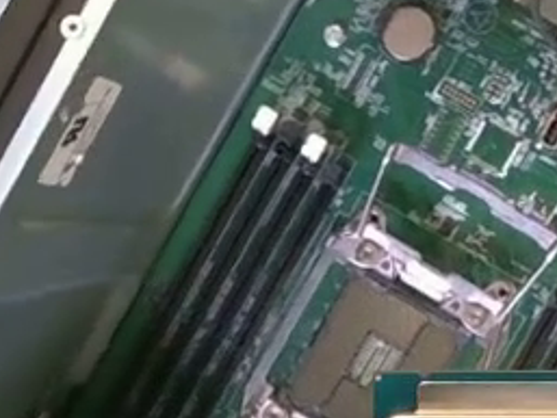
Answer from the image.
farther from lens, the point at <347, 5> or the point at <473, 399>: The point at <347, 5>.
sensor-to-point at <389, 202> distance: 316mm.
the point at <482, 48> camera range: 310mm.
proximity winner the point at <228, 341> vs the point at <44, 109>: The point at <44, 109>.
